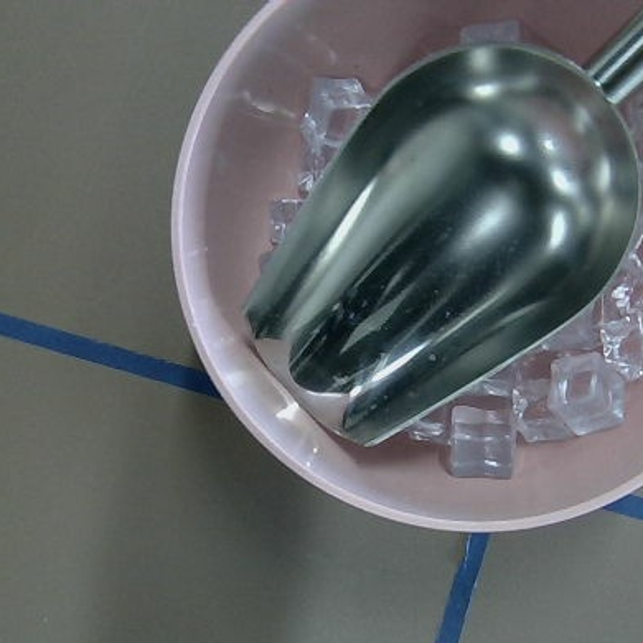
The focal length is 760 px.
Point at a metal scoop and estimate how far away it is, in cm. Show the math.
Pixel: (470, 218)
Edges: (376, 106), (613, 274)
Apparent size = sqrt((613 - 376)^2 + (274 - 106)^2) = 291 px
Real size ≈ 9.6 cm
Depth = focal length * real size / apparent size = 760 * 9.6 / 291 = 25.1 cm
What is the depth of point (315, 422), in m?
0.281
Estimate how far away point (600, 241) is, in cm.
24.9
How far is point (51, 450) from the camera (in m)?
0.350
